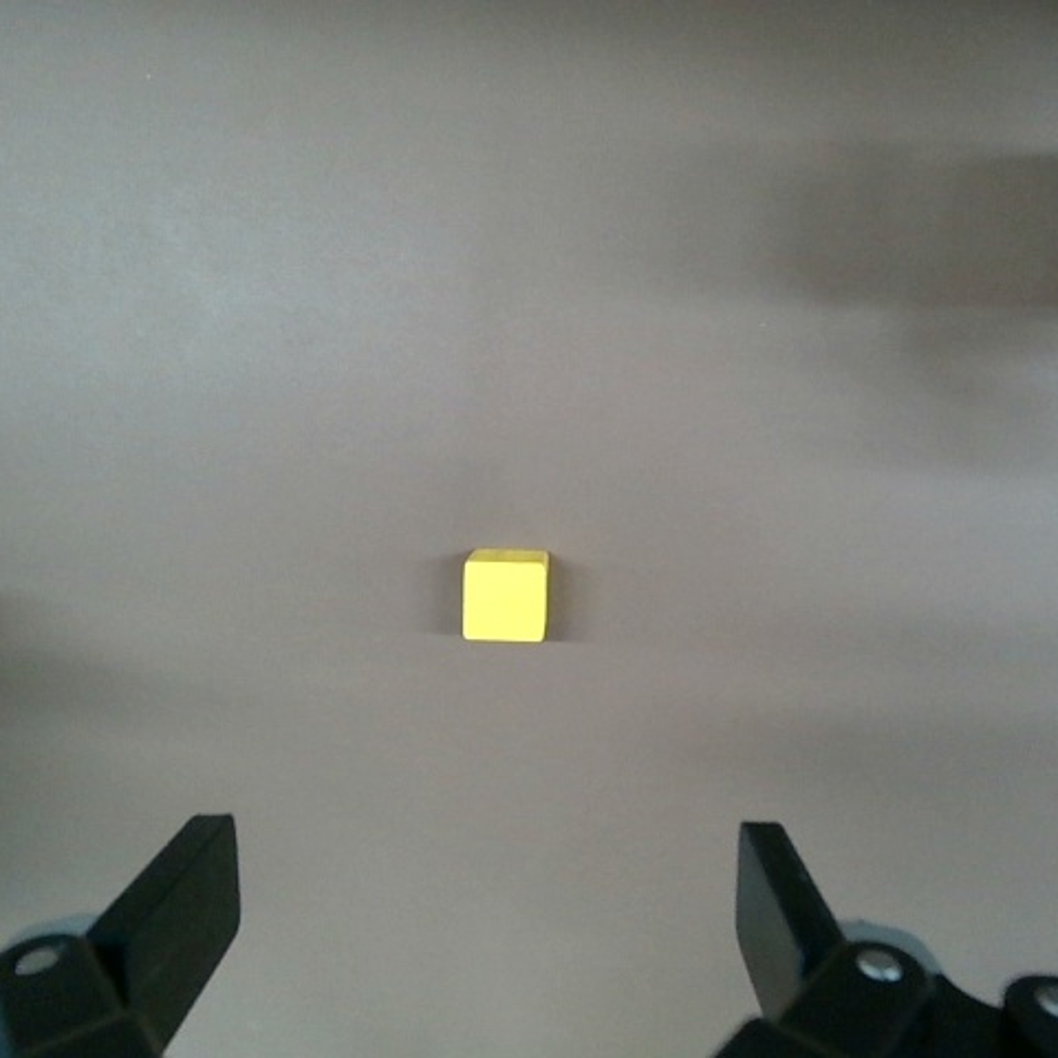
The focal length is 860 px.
Question: Width across the yellow block seen at (508, 596), please. Use cm.
Answer: My estimate is 5.3 cm.

Question: Report the depth value at the yellow block seen at (508, 596). Use cm.
Answer: I'd estimate 51.7 cm.

